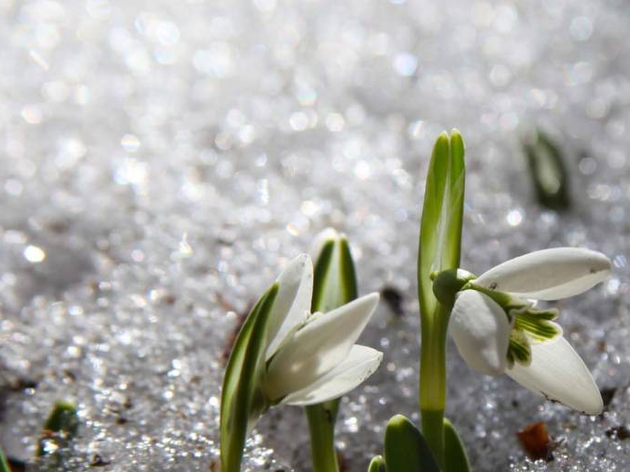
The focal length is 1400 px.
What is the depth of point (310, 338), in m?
0.216
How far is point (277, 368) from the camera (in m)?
0.218
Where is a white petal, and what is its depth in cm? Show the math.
Pixel: (548, 274)
Opposite edges: (475, 281), (610, 266)
Size in pixels = sqrt((610 - 475)^2 + (281 - 266)^2) = 136 px
Actual size: about 2.1 cm
Distance = focal length * actual size / size in pixels = 1400 * 2.1 / 136 = 21.6 cm
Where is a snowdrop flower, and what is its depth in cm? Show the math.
Pixel: (523, 327)
Opposite edges: (493, 268), (586, 413)
Size in pixels = sqrt((586 - 493)^2 + (413 - 268)^2) = 172 px
Actual size: about 2.6 cm
Distance = focal length * actual size / size in pixels = 1400 * 2.6 / 172 = 21.2 cm
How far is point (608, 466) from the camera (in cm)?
24.7
